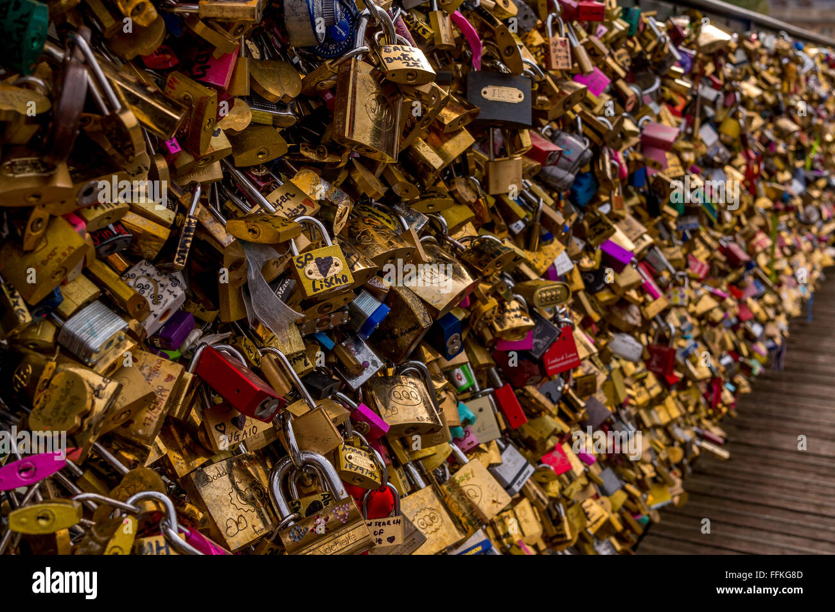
<question>Order the purple padlock seen at (x=365, y=417) and the black padlock seen at (x=500, y=99) by distance to the camera: which is closest?
A) the purple padlock
B) the black padlock</question>
<answer>A) the purple padlock</answer>
<question>How much distance separates the camera from the red padlock seen at (x=236, y=381)?
A) 63.1 cm
B) 228.0 cm
C) 119.9 cm
D) 433.4 cm</question>
<answer>A) 63.1 cm</answer>
<question>please estimate depth for the padlock seen at (x=375, y=116)
A) 70.5 cm
B) 49.2 cm</question>
<answer>A) 70.5 cm</answer>
<question>i need the depth for the brass padlock seen at (x=323, y=524)
A) 38.0 cm
B) 65.6 cm
C) 22.0 cm</question>
<answer>B) 65.6 cm</answer>
<question>what is distance of the surface at (x=164, y=17) to the camera
A) 119.3 cm
B) 62.0 cm</question>
<answer>B) 62.0 cm</answer>
<question>Would the surface at (x=42, y=520) be more than 30 cm from the camera in this shot?
A) Yes
B) No</question>
<answer>A) Yes</answer>
